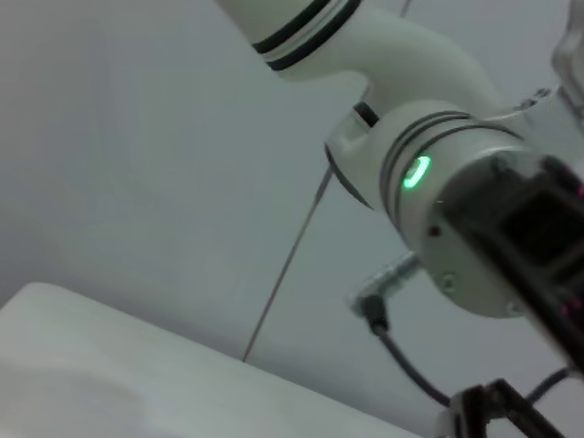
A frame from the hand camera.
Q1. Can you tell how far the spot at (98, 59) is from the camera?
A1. 27.2 inches.

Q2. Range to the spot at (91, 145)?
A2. 27.8 inches.

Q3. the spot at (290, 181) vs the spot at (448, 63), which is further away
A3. The spot at (290, 181).

